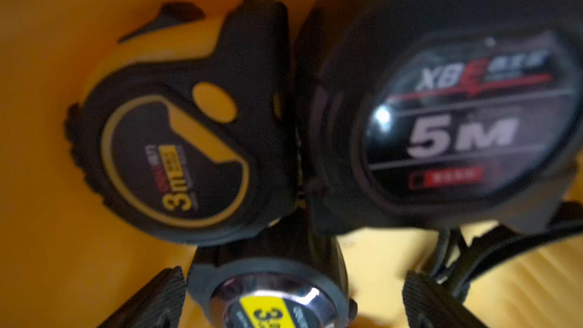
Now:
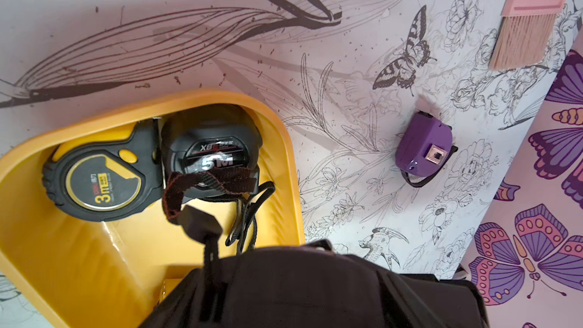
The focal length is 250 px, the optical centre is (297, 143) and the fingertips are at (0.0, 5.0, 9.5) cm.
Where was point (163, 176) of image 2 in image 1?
[299, 165]
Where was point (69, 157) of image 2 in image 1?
[99, 100]
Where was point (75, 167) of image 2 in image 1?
[113, 125]
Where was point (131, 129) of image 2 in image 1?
[217, 28]
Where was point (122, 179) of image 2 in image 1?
[208, 162]
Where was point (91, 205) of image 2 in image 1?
[157, 212]
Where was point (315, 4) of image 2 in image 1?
out of view
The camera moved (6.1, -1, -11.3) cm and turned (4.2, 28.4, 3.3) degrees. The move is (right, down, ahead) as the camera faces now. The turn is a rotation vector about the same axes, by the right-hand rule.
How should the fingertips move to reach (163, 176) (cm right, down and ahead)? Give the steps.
In image 1: (299, 165)
Lens distortion: small, but non-square pixels can throw off triangulation
Depth by eye ≈ 17.3 cm
Right of the camera = (x − centre x) × depth ÷ focal length = (163 − 297) × 17.3 ÷ 250 = -9.3 cm
Down from the camera = (y − centre y) × depth ÷ focal length = (176 − 143) × 17.3 ÷ 250 = 2.3 cm
From the fingertips = (right, down, depth) − fingertips = (-9.3, 2.3, 17.3) − (0.0, 5.0, 9.5) = (-9.3, -2.7, 7.8) cm
Is that point where the fingertips would close? no
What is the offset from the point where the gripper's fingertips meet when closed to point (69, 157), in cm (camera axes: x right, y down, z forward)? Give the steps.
In image 1: (99, 100)
Lens distortion: small
With the camera's turn undone = (99, 100) rotated by (-4.2, -28.4, -3.3) degrees = (-283, 115)
Parallax in x = -283 − 69 = -352 px
Pixels from centre = -283 − 297 = -580 px
Depth = (focal length × move right − pixels from centre × move ahead) ÷ parallax = (250 × 6.1 − (-580) × (-11.3)) ÷ (-352) = (1525 − 6554) ÷ (-352) = -5029 ÷ (-352) = 14.3 cm
Right of the camera = (x − centre x) × depth ÷ focal length = (69 − 297) × 14.3 ÷ 250 = -13.0 cm
Down from the camera = (y − centre y) × depth ÷ focal length = (157 − 143) × 14.3 ÷ 250 = 0.8 cm
From the fingertips = (right, down, depth) − fingertips = (-13.0, 0.8, 14.3) − (0.0, 5.0, 9.5) = (-13.0, -4.2, 4.8) cm
Is that point where the fingertips would close? no
